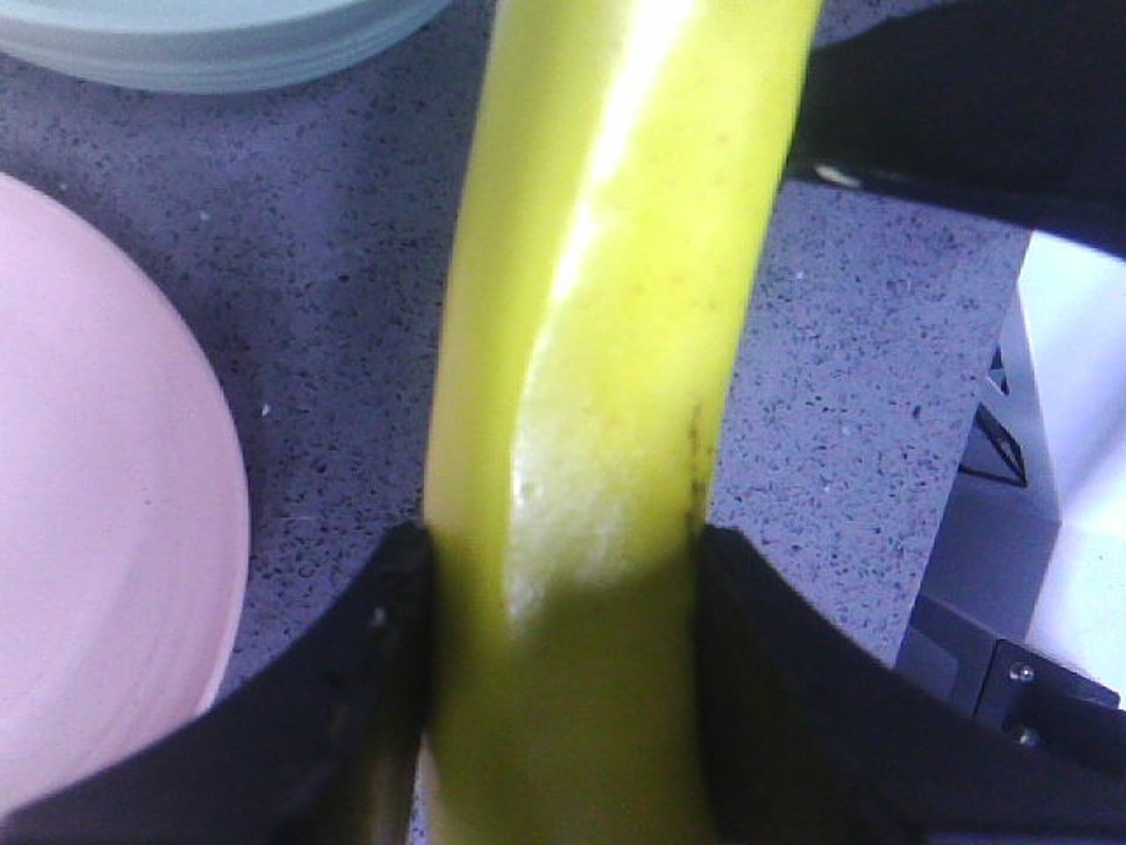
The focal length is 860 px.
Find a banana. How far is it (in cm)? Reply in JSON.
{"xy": [636, 118], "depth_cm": 10.3}
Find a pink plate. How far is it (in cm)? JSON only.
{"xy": [124, 479], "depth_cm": 22.7}
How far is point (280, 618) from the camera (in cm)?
23.6
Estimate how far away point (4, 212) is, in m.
0.212
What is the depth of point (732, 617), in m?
0.094
